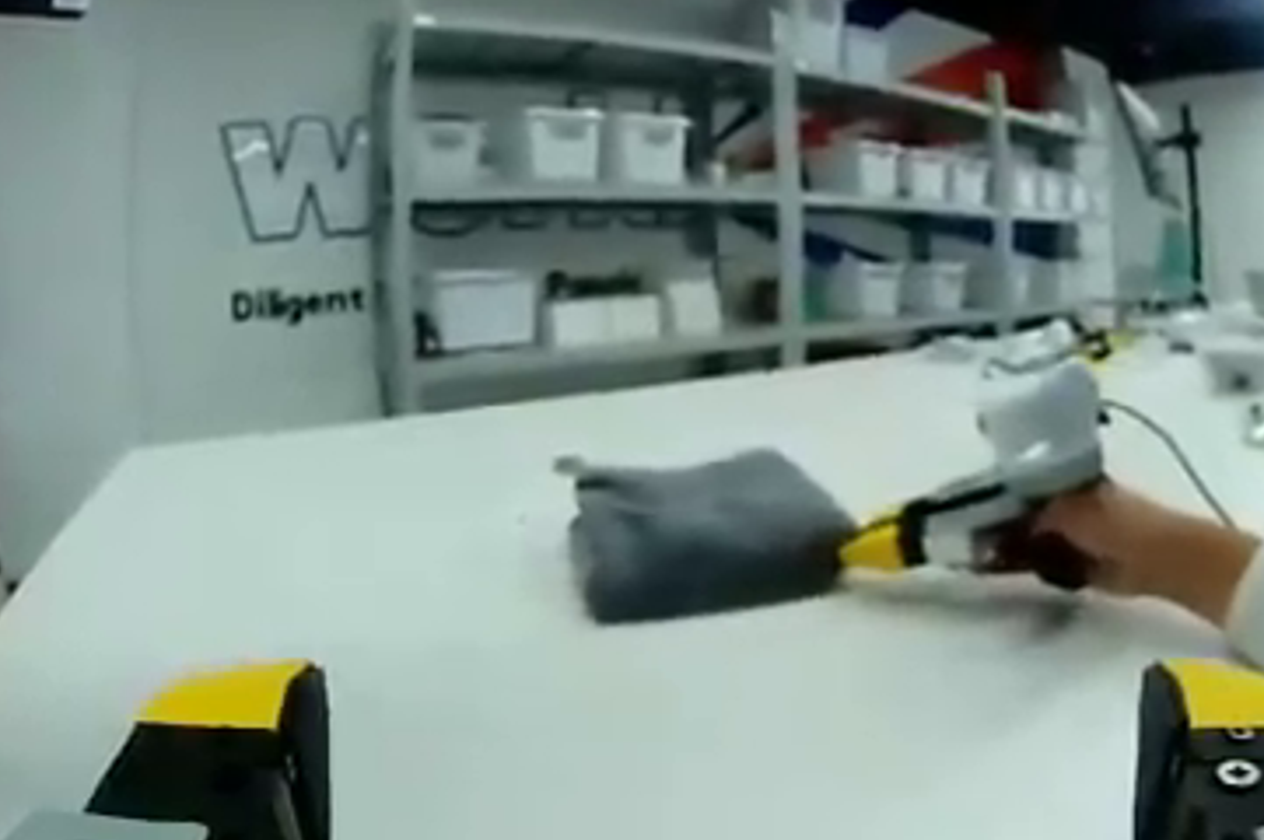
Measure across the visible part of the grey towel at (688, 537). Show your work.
Real span ≈ 19.4 cm
Edge pixels: (573, 544), (856, 527)
Apparent span = sqrt((856 - 573)^2 + (544 - 527)^2) = 284 px
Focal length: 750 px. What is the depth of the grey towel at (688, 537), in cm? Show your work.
Depth = focal length * real span / apparent span = 750 * 19.4 / 284 = 51.2 cm
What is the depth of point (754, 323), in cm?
342.5
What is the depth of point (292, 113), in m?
2.367
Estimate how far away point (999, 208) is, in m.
3.789
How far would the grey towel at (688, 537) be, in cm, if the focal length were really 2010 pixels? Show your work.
Depth = focal length * real span / apparent span = 2010 * 19.4 / 284 = 137.3 cm
